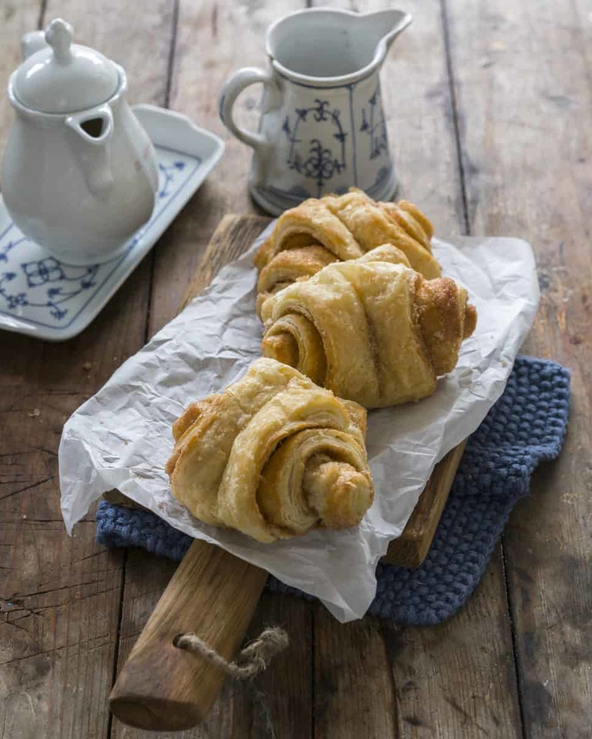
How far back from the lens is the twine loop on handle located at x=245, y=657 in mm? 721
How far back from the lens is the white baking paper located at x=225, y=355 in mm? 854
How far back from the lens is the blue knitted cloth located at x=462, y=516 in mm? 801
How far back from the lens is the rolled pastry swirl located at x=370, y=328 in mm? 800
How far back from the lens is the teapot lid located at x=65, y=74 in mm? 861
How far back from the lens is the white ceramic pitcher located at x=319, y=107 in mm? 917
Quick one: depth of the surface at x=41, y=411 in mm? 864
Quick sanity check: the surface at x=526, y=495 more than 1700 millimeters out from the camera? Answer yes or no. No.
